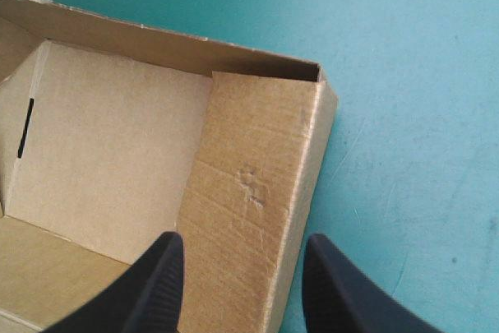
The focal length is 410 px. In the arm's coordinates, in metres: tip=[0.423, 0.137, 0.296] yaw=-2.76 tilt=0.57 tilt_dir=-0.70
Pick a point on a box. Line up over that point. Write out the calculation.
Box: at (128, 132)
Where the gripper would land: (314, 230)
Offset right in the image ≈ -0.167 m
Offset up in the image ≈ 0.082 m
Image right, in the arm's axes = (cos(yaw), sin(yaw)) = (cos(-2.76), sin(-2.76)) = (-0.928, -0.372)
Image up, in the arm's axes = (-sin(yaw), cos(yaw)) = (0.372, -0.928)
Move = offset right × image right + offset up × image up = -0.167 × (-0.928, -0.372) + 0.082 × (0.372, -0.928) = (0.185, -0.014) m
Goal = tip + move = (0.423, 0.137) + (0.185, -0.014) = (0.608, 0.123) m
Distance to move = √(0.185² + (-0.014)²) = 0.186 m
Lined up before moving (within 0.02 m)? 0.186 ≥ 0.02, so no
